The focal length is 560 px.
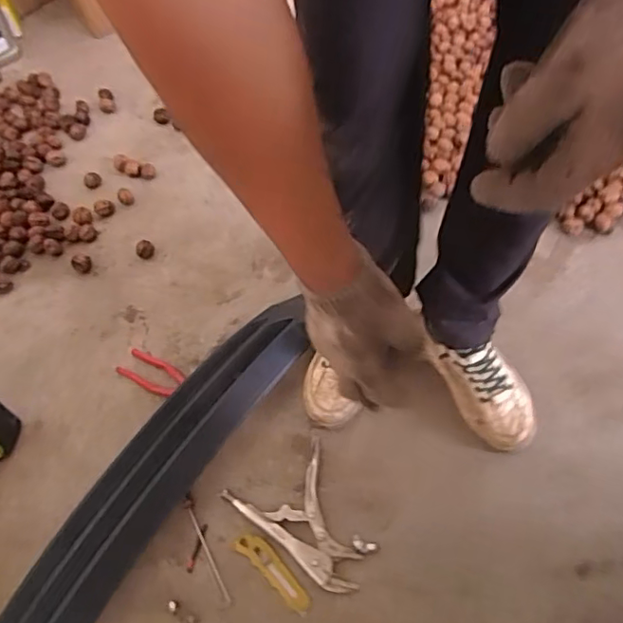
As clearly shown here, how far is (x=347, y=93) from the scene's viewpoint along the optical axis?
0.509 m

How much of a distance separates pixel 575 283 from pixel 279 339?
20.32 inches

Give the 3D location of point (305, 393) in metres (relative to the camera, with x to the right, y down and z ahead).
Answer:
(-0.007, 0.129, 0.830)

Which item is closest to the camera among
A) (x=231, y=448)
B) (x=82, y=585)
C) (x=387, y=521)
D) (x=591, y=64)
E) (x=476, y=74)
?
(x=591, y=64)

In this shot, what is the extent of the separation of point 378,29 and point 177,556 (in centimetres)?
65.4

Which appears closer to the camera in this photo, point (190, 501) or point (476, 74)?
point (190, 501)

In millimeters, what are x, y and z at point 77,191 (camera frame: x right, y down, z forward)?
(-458, -225, 1178)

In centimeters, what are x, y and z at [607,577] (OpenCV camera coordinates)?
(37.9, 34.1, 64.8)

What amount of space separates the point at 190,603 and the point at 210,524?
105mm

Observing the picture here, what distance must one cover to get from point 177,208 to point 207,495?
0.576 metres

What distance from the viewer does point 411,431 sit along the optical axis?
2.681 ft

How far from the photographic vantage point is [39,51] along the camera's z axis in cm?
147.0

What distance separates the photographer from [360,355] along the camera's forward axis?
46.7 cm

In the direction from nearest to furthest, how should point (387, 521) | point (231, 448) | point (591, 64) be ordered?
point (591, 64) → point (387, 521) → point (231, 448)

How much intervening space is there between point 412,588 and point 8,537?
1.890ft

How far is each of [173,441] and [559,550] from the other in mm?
545

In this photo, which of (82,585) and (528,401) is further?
(528,401)

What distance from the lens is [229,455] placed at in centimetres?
82.9

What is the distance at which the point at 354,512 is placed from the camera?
74.4cm

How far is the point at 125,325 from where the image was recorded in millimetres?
986

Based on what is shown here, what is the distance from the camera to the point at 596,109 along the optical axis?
0.307 metres

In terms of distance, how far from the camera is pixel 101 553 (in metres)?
0.683

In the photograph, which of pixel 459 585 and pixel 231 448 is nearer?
pixel 459 585
